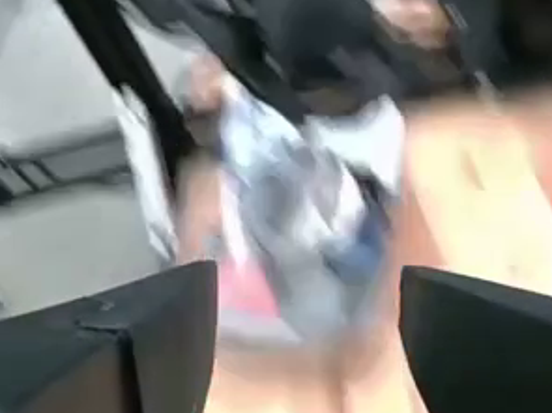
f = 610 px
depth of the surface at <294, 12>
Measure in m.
Approx. 0.339 meters
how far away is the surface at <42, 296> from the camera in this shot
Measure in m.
Approx. 1.807 meters
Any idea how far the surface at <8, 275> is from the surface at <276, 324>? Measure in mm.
Approx. 1706 millimeters
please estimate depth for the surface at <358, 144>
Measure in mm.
Approx. 472 millimeters
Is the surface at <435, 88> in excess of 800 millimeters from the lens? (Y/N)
N
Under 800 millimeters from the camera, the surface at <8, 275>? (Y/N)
N
